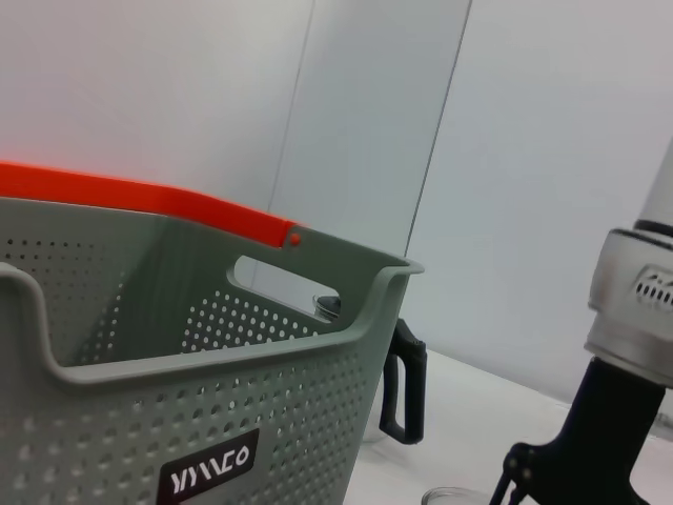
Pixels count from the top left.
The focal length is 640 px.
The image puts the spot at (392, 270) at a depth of 0.36 metres.
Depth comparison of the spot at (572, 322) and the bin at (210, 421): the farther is the spot at (572, 322).
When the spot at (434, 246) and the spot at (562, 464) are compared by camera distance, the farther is the spot at (434, 246).
